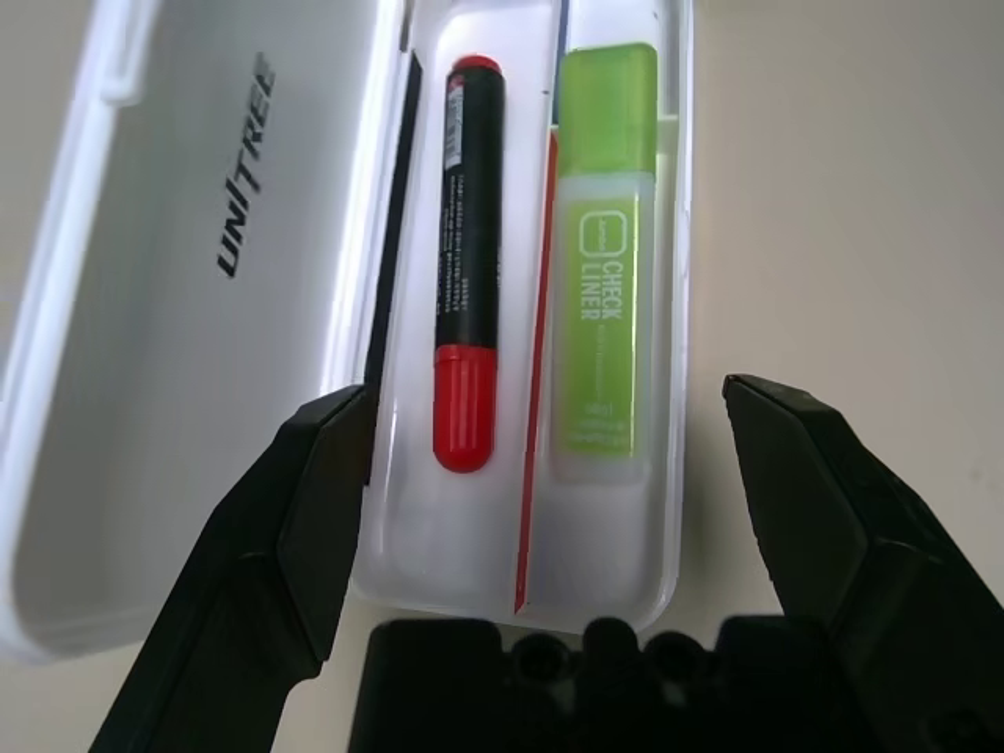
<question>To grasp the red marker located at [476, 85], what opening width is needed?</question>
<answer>1.6 centimetres</answer>
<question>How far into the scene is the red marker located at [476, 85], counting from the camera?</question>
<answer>18.6 centimetres</answer>
